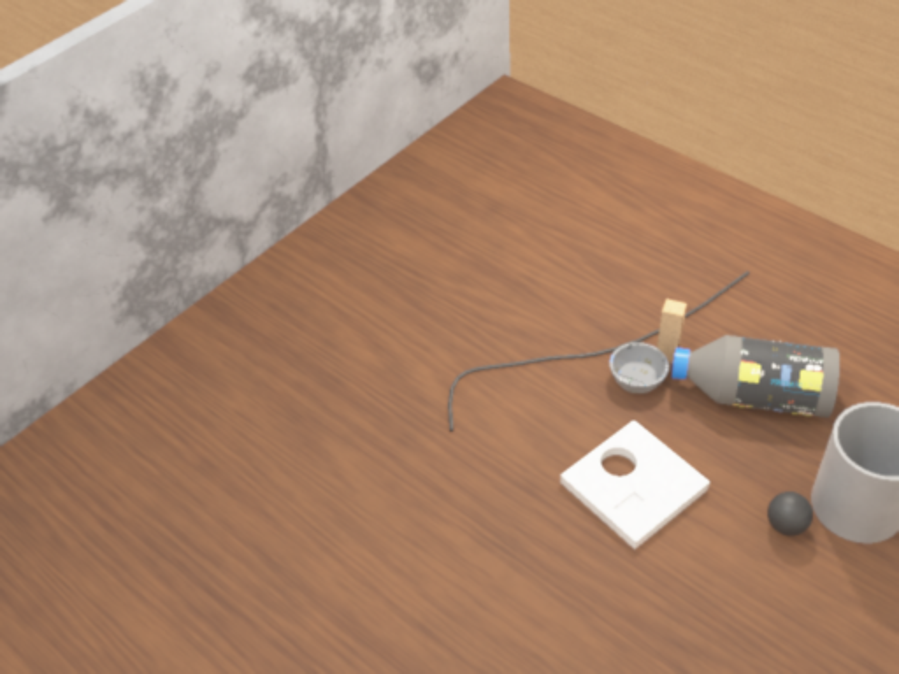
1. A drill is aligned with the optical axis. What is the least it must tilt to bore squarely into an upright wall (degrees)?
48°
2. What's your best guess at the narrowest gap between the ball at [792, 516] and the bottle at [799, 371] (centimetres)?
9.7cm
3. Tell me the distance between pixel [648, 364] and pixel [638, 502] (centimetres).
17.3cm
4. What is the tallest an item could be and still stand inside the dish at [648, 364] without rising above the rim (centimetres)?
1.9cm
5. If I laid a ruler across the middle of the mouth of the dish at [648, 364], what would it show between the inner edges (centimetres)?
5.4cm
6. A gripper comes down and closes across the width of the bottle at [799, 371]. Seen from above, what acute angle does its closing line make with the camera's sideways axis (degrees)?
75°
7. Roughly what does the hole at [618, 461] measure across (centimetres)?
3.6cm
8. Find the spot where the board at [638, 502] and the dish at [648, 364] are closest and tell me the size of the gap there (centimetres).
3.6cm
